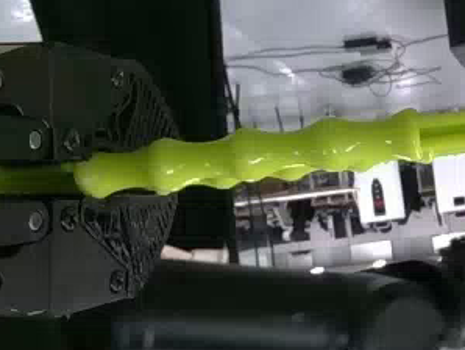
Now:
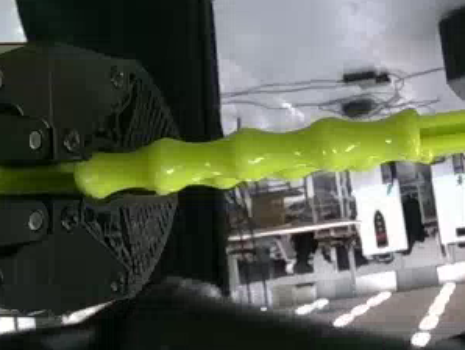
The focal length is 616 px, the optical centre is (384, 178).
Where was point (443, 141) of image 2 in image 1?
moved
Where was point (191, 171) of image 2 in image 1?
moved
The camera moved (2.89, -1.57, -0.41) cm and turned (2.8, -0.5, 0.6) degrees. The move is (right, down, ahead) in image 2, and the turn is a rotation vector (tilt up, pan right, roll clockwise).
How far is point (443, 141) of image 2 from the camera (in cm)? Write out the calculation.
Same point in image 1: it moved, so can't triangulate
Depth by eye: about 16.3 cm
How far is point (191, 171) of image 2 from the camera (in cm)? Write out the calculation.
Same point in image 1: it moved, so can't triangulate
Depth by eye: about 15.5 cm
